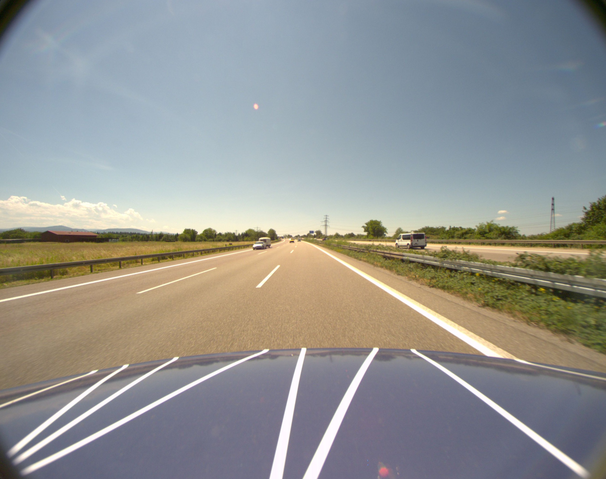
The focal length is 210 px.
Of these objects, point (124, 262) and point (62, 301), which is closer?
point (62, 301)

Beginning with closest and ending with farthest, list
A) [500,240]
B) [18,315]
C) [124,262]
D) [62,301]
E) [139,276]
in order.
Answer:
[18,315]
[62,301]
[139,276]
[124,262]
[500,240]

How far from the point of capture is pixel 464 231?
34314 millimetres

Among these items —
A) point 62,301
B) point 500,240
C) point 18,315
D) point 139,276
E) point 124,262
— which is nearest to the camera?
point 18,315

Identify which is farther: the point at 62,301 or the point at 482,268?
the point at 62,301

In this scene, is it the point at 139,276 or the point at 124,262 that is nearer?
the point at 139,276

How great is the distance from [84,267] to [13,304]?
22.3 feet

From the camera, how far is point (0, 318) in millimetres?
5241

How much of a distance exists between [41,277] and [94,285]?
6465 millimetres

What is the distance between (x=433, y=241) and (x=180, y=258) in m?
26.5

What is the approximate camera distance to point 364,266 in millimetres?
12150

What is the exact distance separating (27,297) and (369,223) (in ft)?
260

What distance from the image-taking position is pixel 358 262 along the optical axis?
13939mm

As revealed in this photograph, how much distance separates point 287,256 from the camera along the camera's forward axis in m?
20.4

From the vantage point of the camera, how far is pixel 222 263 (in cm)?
1598

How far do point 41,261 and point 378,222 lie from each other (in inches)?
2979

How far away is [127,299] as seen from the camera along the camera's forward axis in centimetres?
661

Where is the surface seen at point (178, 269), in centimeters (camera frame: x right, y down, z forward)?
(-796, 177, 1354)

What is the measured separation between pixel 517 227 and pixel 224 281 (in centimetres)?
3605

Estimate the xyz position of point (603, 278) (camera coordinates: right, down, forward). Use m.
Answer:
(5.01, 0.62, 3.56)

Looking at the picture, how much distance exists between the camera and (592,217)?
63.3 feet

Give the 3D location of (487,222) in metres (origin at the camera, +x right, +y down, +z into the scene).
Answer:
(26.58, -2.84, 30.87)

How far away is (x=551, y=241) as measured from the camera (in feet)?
65.2
